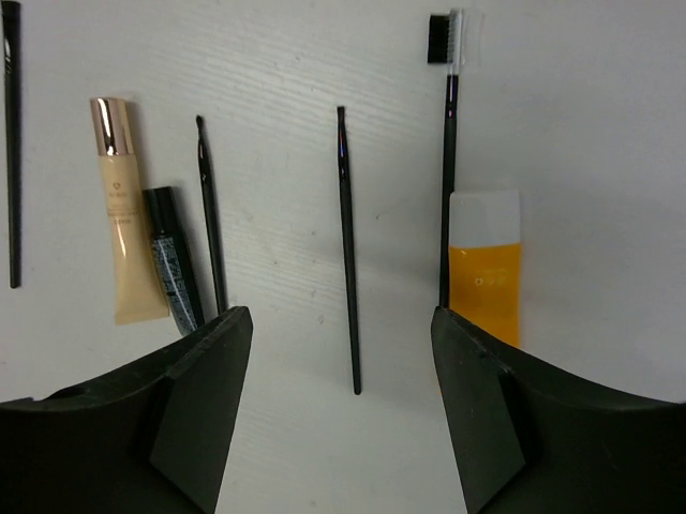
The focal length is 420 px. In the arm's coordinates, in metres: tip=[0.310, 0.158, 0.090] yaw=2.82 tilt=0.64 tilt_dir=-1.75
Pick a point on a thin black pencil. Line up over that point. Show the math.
Thin black pencil: pixel (345, 214)
Going straight down, the gripper lands at: (358, 258)
Offset right in the image: about -0.006 m
Offset up in the image: about 0.024 m
Image right, in the arm's axes = (cos(yaw), sin(yaw)) = (cos(2.82), sin(2.82)) = (-0.949, 0.316)
Image up, in the arm's axes = (-sin(yaw), cos(yaw)) = (-0.316, -0.949)
Move = offset right * image right + offset up * image up = -0.006 * (-0.949, 0.316) + 0.024 * (-0.316, -0.949) = (-0.002, -0.025) m
Goal = tip + move = (0.310, 0.158) + (-0.002, -0.025) = (0.308, 0.133) m
Length of the move = sqrt((-0.002)^2 + (-0.025)^2) = 0.025 m
Lined up before moving (within 0.02 m)? 0.025 >= 0.02, so no
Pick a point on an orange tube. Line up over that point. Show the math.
Orange tube: pixel (485, 283)
Going straight down, the gripper lands at: (358, 258)
Offset right in the image: about 0.065 m
Offset up in the image: about -0.008 m
Image right, in the arm's axes = (cos(yaw), sin(yaw)) = (cos(2.82), sin(2.82)) = (-0.949, 0.316)
Image up, in the arm's axes = (-sin(yaw), cos(yaw)) = (-0.316, -0.949)
Move = offset right * image right + offset up * image up = 0.065 * (-0.949, 0.316) + (-0.008) * (-0.316, -0.949) = (-0.059, 0.028) m
Goal = tip + move = (0.310, 0.158) + (-0.059, 0.028) = (0.251, 0.186) m
Length of the move = sqrt((-0.059)^2 + 0.028^2) = 0.065 m
Lined up before moving (within 0.02 m)? 0.065 >= 0.02, so no
